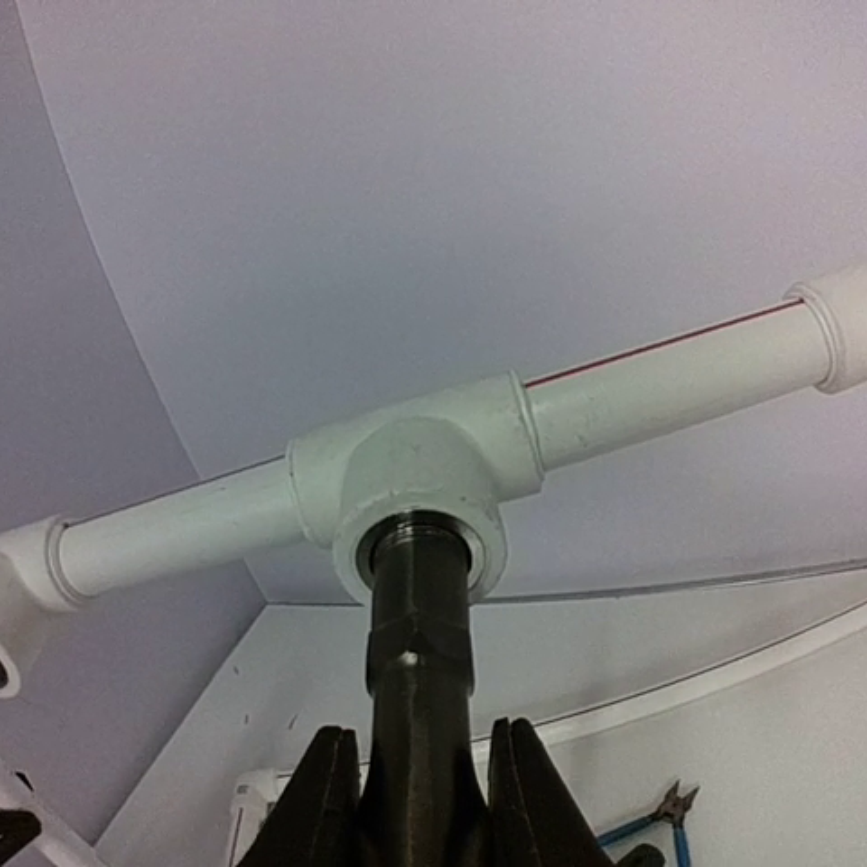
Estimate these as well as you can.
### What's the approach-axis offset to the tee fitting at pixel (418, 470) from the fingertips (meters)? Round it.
0.05

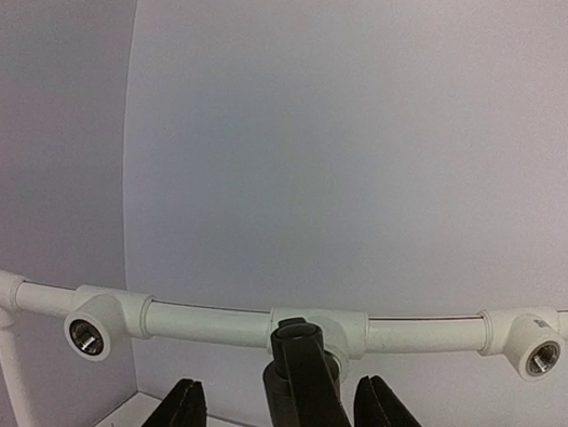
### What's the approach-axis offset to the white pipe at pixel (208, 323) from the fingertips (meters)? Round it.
0.12

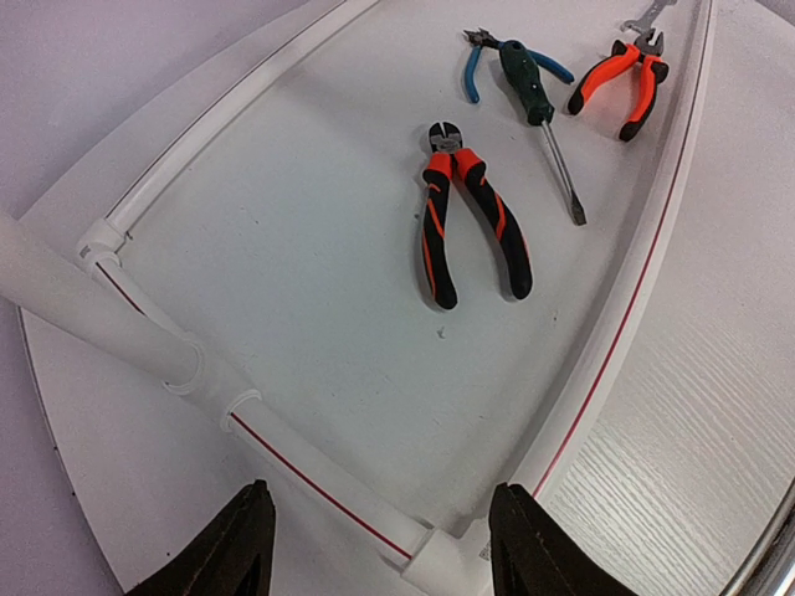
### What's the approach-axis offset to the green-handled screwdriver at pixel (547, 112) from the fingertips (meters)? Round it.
0.28

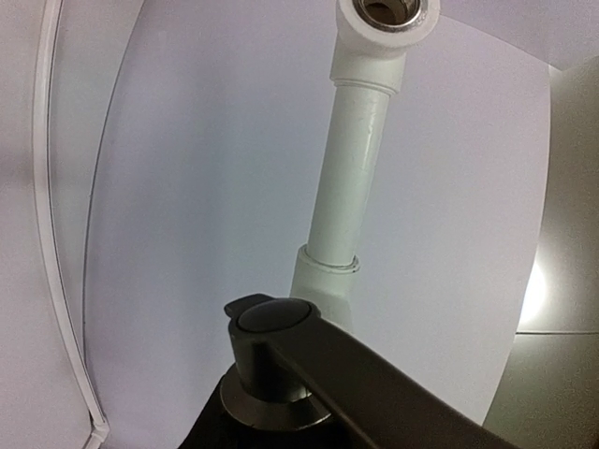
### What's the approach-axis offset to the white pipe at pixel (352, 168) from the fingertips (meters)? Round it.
0.08

